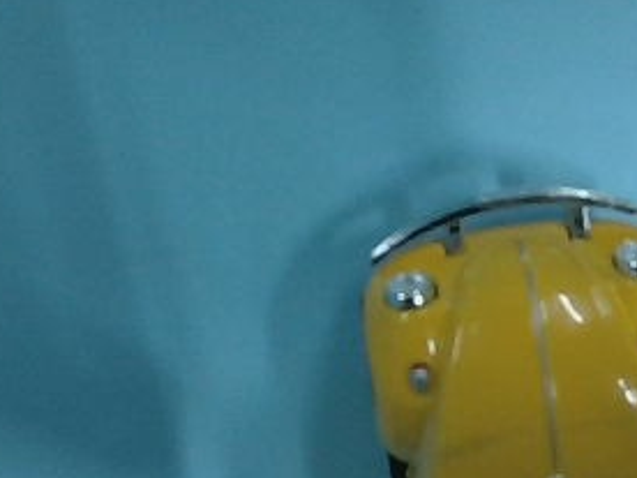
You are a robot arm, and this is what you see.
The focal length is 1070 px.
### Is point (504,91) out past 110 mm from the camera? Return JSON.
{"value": true}

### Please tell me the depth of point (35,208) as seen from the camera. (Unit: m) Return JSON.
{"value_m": 0.166}

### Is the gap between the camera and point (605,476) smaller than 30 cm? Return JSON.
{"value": true}

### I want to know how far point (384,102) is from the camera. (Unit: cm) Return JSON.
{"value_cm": 15.9}

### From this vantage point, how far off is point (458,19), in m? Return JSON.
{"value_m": 0.155}

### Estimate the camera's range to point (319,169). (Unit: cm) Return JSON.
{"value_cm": 16.3}

